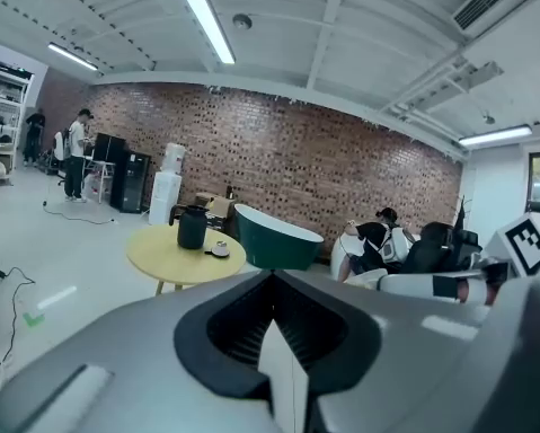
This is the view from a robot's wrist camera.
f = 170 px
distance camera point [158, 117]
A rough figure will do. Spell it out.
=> Eight feet
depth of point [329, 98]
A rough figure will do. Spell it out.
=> Seven feet
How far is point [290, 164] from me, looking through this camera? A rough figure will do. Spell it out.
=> Eight feet
